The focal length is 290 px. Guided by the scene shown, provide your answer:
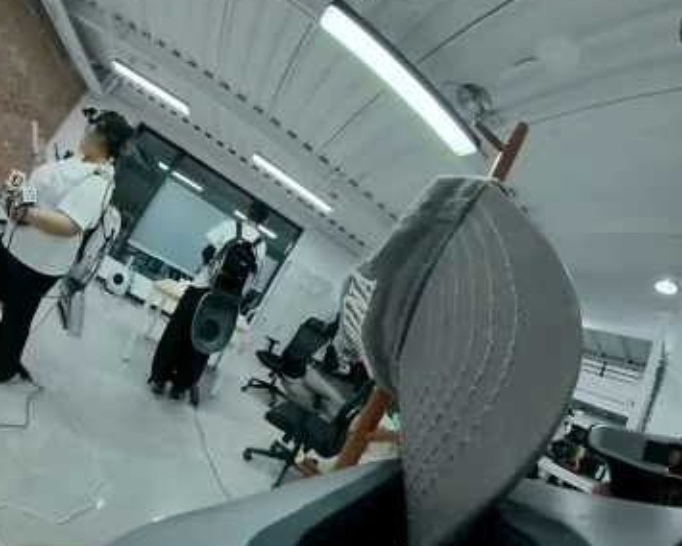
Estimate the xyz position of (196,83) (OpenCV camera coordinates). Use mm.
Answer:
(-1706, -2191, 3100)

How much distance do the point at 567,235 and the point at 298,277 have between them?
13.322ft

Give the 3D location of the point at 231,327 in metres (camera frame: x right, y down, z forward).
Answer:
(-0.846, 0.399, 2.205)

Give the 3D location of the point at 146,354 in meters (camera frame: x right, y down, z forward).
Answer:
(-2.114, 0.792, 2.878)

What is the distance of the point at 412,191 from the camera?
10.496ft

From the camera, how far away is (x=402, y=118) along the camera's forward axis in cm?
230.3

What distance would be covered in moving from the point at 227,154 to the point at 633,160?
205.71 inches

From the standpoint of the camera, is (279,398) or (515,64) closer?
(515,64)

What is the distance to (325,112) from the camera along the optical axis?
109.09 inches

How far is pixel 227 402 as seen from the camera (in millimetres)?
2748

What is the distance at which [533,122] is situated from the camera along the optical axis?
1581 millimetres

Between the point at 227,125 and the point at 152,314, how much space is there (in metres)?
2.727

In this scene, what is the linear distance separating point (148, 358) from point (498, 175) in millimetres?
3430

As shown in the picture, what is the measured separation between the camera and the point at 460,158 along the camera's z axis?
2123 millimetres

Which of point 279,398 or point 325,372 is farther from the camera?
point 325,372

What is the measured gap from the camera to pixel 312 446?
1.736m

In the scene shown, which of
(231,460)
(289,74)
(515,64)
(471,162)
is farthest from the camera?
(289,74)

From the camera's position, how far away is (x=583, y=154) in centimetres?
150.1

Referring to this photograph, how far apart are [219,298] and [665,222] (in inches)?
132.70

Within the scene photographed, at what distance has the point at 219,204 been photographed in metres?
4.983

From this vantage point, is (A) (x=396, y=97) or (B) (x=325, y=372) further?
(B) (x=325, y=372)

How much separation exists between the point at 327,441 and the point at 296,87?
299.8 centimetres

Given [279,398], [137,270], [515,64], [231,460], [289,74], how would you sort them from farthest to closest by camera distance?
[137,270] → [279,398] → [289,74] → [231,460] → [515,64]
